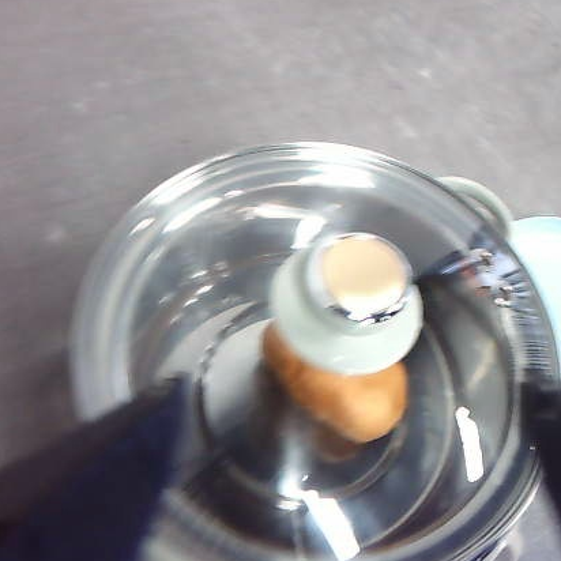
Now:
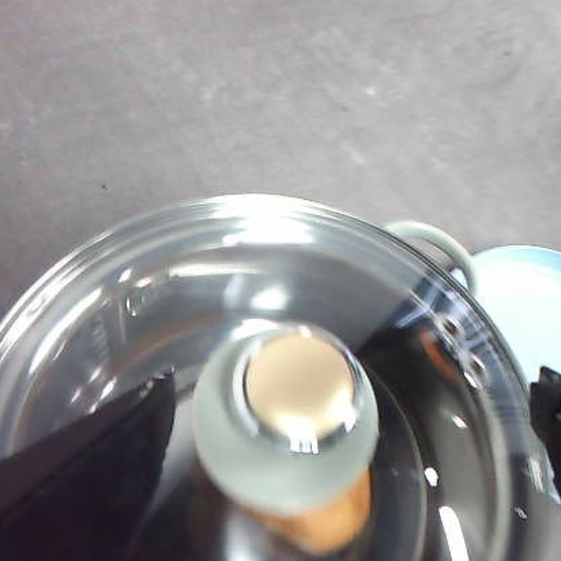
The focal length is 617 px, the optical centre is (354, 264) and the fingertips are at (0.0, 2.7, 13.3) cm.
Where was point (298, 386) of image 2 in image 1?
[360, 276]
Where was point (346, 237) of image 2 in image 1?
[402, 185]
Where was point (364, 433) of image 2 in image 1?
[410, 323]
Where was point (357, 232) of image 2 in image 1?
[412, 181]
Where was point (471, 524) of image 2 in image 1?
[488, 438]
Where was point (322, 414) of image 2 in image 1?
[378, 297]
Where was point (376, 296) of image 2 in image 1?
[425, 238]
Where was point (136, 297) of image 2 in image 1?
[222, 223]
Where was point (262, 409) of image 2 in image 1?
[331, 286]
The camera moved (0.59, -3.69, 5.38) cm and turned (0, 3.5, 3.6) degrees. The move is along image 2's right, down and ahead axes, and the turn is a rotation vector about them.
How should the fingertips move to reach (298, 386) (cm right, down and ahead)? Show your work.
In image 1: (360, 276)
Lens distortion: small
With the camera's turn undone = (360, 276) rotated by (0, -3.5, -3.6) degrees = (323, 277)
Parallax in y = 277 - 386 = -109 px
Pixels from centre = 277 - 264 = 13 px
Depth = (focal length * move down - pixels from centre * move ahead) / parallax = (617 * (-3.69) - 13 * 5.38) / (-109) = (-2276.73 - 69.94) / (-109) = -2346.67 / (-109) = 21.5 cm
Right of the camera = (x - centre x) * depth / focal length = (298 - 354) * 21.5 / 617 = -2.0 cm
Down from the camera = (y - centre y) * depth / focal length = (386 - 264) * 21.5 / 617 = 4.3 cm
Offset = (right, down, depth) - fingertips = (-2.0, 4.3, 21.5) - (0.0, 2.7, 13.3) = (-2.0, 1.6, 8.2) cm
Would the fingertips close on that exact spot? no
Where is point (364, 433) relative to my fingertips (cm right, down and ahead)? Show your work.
In image 1: (410, 323)
Lens distortion: small
With the camera's turn undone = (410, 323) rotated by (0, -3.5, -3.6) degrees = (376, 320)
Parallax in y = 320 - 433 = -113 px
Pixels from centre = 320 - 264 = 56 px
Depth = (focal length * move down - pixels from centre * move ahead) / parallax = (617 * (-3.69) - 56 * 5.38) / (-113) = (-2276.73 - 301.28) / (-113) = -2578.01 / (-113) = 22.8 cm
Right of the camera = (x - centre x) * depth / focal length = (364 - 354) * 22.8 / 617 = 0.4 cm
Down from the camera = (y - centre y) * depth / focal length = (433 - 264) * 22.8 / 617 = 6.2 cm
Offset = (right, down, depth) - fingertips = (0.4, 6.2, 22.8) - (0.0, 2.7, 13.3) = (0.4, 3.5, 9.5) cm
Would the fingertips close on that exact spot? no
